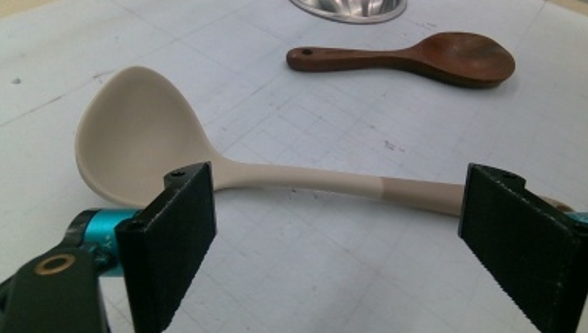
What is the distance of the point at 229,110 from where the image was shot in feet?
0.840

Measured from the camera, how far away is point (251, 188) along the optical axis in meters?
0.215

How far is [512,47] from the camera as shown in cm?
35.3

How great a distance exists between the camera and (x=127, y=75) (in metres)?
0.189

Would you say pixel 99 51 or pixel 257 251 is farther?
pixel 99 51

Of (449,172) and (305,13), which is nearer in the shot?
(449,172)

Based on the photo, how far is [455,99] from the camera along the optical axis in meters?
0.287

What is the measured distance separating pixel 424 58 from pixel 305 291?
0.757 ft

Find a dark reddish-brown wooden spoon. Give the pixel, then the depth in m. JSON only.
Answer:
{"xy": [413, 56], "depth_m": 0.295}

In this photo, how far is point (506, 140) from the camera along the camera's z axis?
0.858ft

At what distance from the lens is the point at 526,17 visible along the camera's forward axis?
39.9 centimetres

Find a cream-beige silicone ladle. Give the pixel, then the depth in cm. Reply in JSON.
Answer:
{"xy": [231, 161], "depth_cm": 22.0}

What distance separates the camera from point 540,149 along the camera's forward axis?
25.8 cm

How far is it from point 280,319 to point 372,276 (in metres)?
0.055

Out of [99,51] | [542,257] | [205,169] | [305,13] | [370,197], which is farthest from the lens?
[305,13]

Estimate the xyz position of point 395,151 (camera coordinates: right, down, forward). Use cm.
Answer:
(7.5, -1.1, 24.4)

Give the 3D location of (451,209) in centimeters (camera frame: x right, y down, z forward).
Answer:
(9.8, 2.7, 20.5)

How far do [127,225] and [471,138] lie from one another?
0.851ft

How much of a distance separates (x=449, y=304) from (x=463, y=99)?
0.603ft
